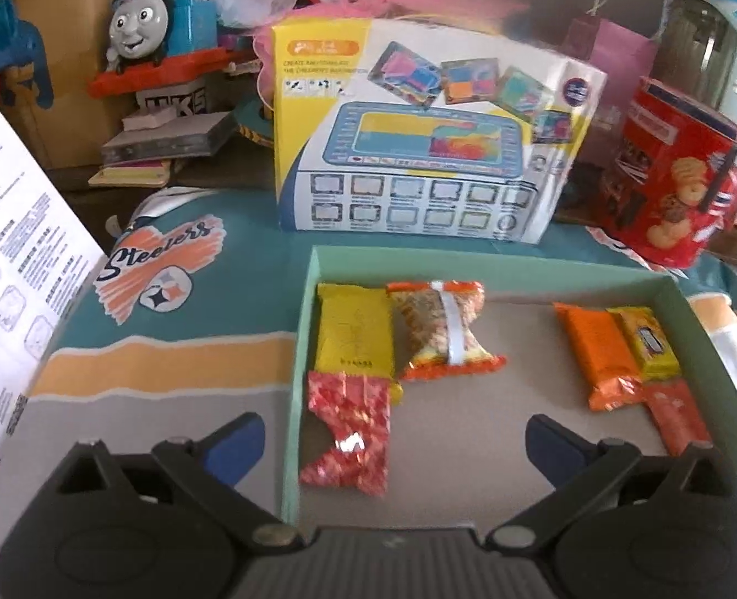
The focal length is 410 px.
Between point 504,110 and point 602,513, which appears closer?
point 602,513

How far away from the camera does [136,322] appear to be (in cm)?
33.6

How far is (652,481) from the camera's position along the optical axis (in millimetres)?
70

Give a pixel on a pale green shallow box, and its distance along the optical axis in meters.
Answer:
(300,349), 0.277 meters

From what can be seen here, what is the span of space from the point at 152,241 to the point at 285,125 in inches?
8.53

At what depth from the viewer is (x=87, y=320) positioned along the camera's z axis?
343 mm

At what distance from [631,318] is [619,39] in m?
0.475

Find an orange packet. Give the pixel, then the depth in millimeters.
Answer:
(600, 349), 320 millimeters

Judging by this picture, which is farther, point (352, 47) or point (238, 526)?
point (352, 47)

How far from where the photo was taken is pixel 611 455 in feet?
0.263

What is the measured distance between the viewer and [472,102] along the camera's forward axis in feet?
1.117

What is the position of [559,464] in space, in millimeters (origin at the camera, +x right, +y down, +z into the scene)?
(55, 48, 103)

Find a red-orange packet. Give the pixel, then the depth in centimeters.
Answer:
[674,415], 28.2 centimeters

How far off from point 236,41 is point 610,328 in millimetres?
620

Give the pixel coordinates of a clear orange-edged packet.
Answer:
[446,327]

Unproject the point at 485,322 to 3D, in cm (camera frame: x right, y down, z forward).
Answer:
(10.7, 2.1, 36.4)

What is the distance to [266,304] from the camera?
0.370 metres

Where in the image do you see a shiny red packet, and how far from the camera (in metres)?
[347, 433], 0.254 metres

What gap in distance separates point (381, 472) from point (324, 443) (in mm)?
42

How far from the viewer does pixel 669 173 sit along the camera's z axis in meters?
0.381

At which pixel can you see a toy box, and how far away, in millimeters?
(421, 146), 377 millimeters

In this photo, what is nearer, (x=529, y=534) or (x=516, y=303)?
(x=529, y=534)

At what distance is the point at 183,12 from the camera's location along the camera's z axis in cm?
39.0
